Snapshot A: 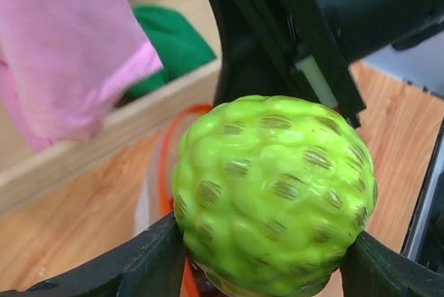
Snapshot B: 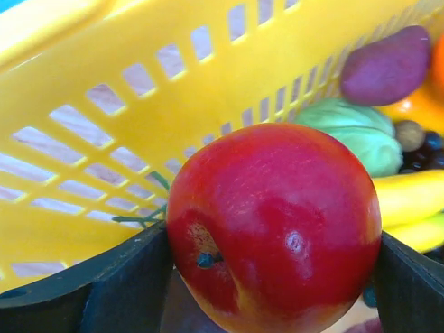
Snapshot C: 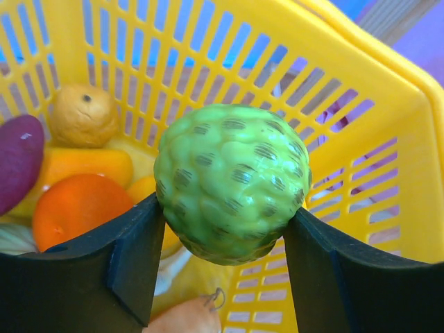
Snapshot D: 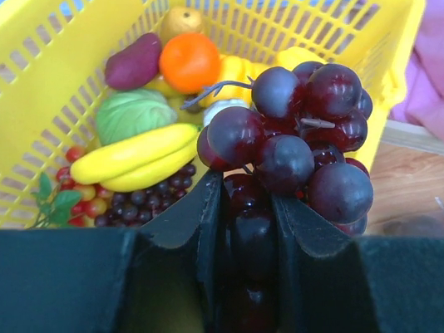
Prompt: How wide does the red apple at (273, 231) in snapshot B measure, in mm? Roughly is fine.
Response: 74 mm.

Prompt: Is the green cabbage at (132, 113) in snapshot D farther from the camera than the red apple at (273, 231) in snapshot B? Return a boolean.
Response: True

